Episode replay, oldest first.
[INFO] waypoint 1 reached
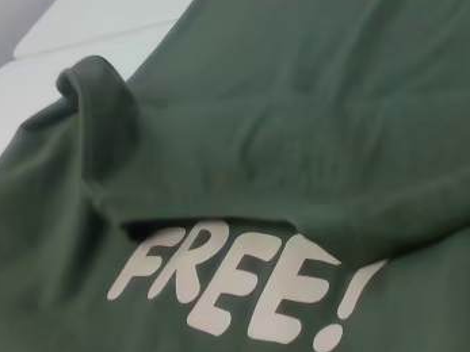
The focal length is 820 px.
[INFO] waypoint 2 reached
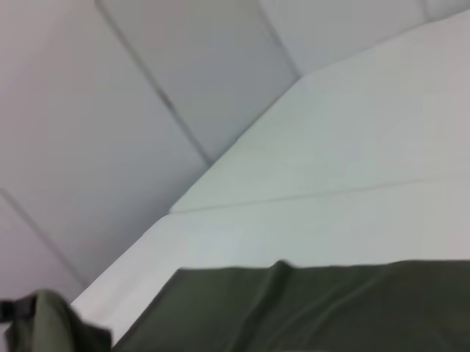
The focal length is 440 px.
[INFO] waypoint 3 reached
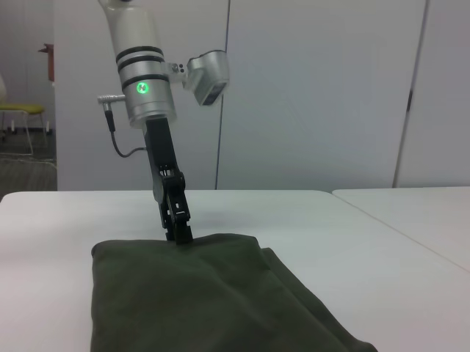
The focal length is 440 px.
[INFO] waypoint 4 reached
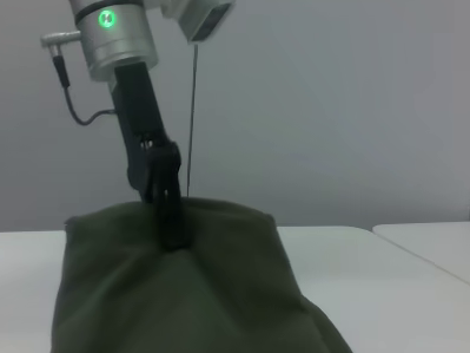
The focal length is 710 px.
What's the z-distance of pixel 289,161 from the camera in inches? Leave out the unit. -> 39.7
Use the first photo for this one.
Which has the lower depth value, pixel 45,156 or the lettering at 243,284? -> lettering at 243,284
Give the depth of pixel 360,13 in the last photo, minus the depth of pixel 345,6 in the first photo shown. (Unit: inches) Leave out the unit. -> 18.2
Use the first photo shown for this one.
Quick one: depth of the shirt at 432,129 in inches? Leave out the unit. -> 14.1
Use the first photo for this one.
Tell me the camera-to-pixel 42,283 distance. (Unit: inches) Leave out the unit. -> 18.4
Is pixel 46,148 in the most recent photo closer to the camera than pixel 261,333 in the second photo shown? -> no
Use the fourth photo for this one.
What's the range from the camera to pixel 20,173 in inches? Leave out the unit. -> 40.8
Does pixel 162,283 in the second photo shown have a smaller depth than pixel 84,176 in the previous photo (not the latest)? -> yes
